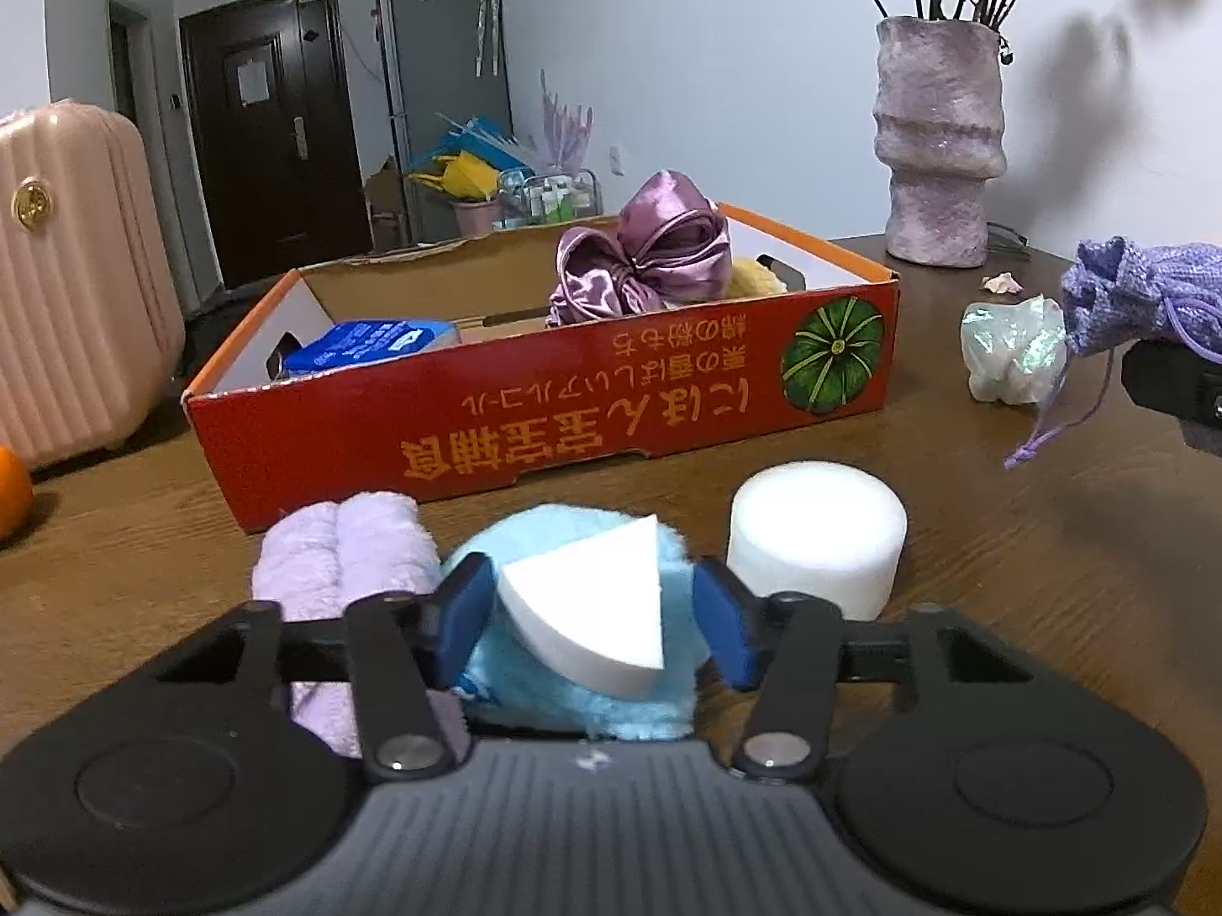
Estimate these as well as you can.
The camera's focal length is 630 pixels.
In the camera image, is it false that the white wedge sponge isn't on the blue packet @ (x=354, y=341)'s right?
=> yes
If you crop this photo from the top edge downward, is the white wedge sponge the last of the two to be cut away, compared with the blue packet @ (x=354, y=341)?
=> yes
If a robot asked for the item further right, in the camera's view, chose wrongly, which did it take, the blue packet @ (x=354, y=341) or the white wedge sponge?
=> the blue packet
